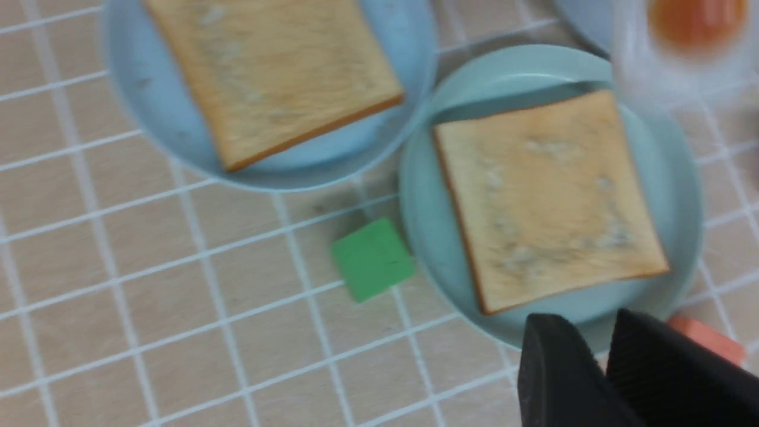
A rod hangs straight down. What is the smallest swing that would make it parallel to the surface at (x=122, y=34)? Approx. 39 deg.
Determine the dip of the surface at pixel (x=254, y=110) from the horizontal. Approx. 3 deg.
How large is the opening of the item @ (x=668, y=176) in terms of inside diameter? Approx. 17.8 cm.
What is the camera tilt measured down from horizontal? Approx. 78 deg.
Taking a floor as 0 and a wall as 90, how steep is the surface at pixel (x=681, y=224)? Approx. 51 deg.
